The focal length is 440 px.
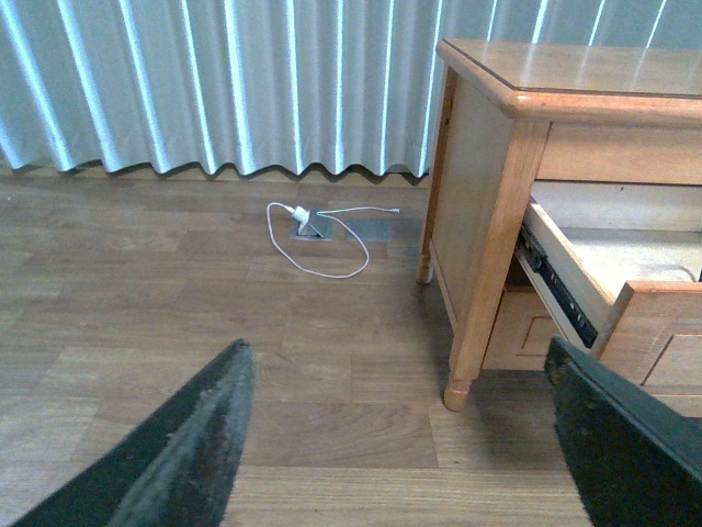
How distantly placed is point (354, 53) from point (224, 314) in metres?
0.880

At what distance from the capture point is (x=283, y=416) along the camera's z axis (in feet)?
2.327

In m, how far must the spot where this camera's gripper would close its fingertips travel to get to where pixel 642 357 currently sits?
0.337

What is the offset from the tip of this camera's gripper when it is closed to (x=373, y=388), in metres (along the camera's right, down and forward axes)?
(0.030, 0.189, 0.665)

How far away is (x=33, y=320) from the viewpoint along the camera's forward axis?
87.1cm

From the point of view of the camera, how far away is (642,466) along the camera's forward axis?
0.231 feet

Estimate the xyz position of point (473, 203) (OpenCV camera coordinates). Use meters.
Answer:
(0.167, -0.090, 0.597)

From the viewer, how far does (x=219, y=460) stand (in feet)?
0.267

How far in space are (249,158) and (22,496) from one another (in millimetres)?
1098

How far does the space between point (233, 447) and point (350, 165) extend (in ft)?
4.852

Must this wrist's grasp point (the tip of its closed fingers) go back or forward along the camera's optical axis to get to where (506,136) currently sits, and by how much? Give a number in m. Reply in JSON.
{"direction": "forward", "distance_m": 0.358}

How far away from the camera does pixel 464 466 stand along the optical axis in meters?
0.646

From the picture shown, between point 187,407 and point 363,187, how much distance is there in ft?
4.783

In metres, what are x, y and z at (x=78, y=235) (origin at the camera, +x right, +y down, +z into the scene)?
(-0.715, -0.090, 1.141)

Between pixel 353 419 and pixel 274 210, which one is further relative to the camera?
pixel 274 210

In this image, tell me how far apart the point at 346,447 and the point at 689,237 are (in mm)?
577

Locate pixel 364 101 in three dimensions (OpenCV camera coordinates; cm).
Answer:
(4.5, -53.5, 139.2)

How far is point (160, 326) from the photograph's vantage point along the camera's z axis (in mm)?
874

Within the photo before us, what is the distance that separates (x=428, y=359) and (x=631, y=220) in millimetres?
410

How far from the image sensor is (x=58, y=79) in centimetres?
126.0

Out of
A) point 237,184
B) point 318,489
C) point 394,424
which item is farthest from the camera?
point 237,184

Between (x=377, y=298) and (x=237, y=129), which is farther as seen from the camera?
(x=237, y=129)

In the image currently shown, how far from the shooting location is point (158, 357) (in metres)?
0.807

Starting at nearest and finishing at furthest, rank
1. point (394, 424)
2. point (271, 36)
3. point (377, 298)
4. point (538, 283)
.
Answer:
point (538, 283)
point (394, 424)
point (377, 298)
point (271, 36)

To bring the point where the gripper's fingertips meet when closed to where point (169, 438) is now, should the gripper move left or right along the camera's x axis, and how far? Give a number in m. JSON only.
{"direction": "left", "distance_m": 0.039}

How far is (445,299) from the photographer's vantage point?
0.776 meters

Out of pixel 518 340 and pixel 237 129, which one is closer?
pixel 518 340
